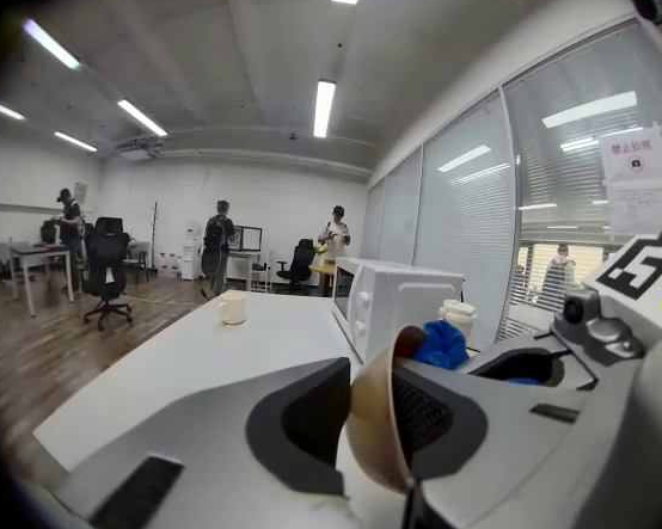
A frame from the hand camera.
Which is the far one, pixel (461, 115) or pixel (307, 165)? pixel (307, 165)
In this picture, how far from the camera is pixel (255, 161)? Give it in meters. ~3.44 m
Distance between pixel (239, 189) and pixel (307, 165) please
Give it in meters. ~1.48 m
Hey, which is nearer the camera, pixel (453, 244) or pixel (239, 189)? pixel (453, 244)
